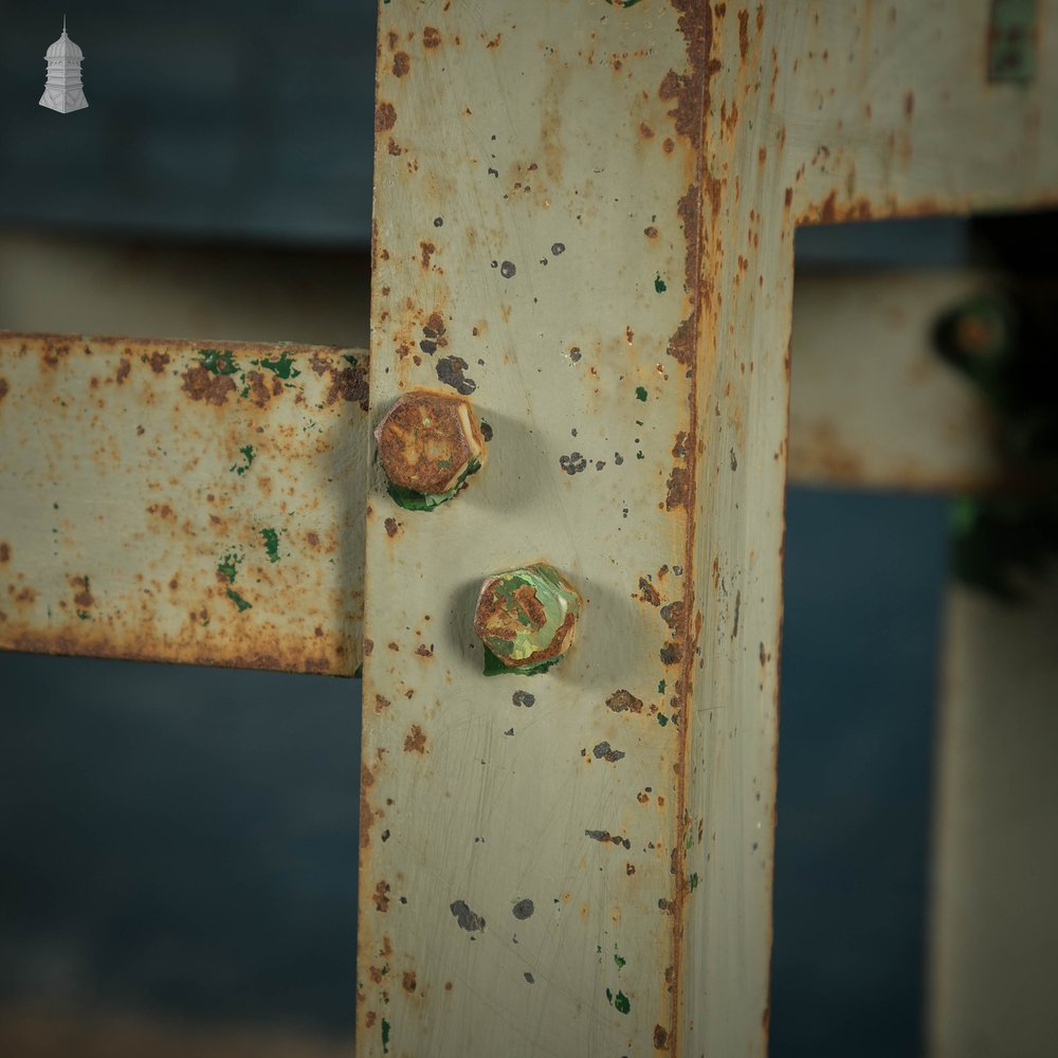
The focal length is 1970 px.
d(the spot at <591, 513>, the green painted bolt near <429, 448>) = 3.1 cm
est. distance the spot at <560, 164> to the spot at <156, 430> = 9.4 cm
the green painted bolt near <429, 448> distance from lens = 34.2 cm
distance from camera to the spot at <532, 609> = 33.8 cm
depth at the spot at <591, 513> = 34.3 cm
